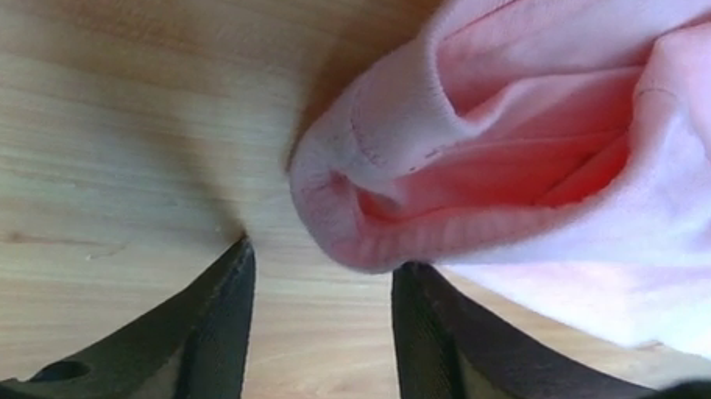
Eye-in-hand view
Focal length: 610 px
find the forward offset of the pink cloth at (587, 139) from the fingertips along the tool axis
Answer: About 14 mm.
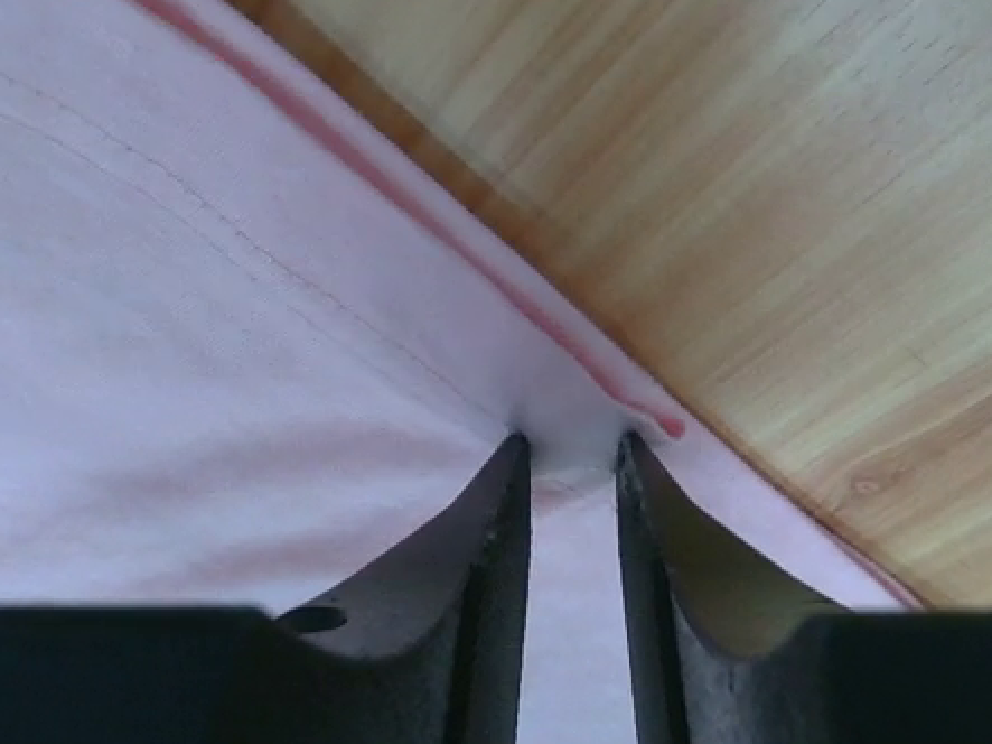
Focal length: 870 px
find the forward offset of the pink cloth at (200, 346) from the fingertips along the tool axis
Answer: About 10 mm.
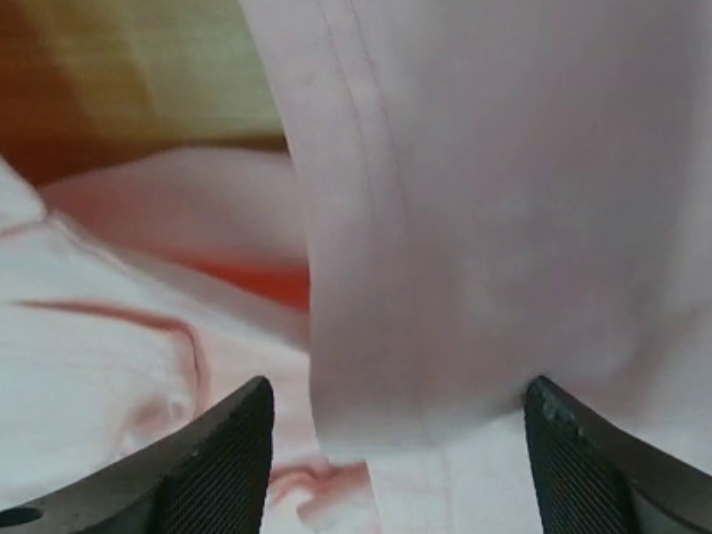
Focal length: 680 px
find the forward offset of the pink cloth at (627, 143) from the fingertips along the tool axis
Answer: About 37 mm.
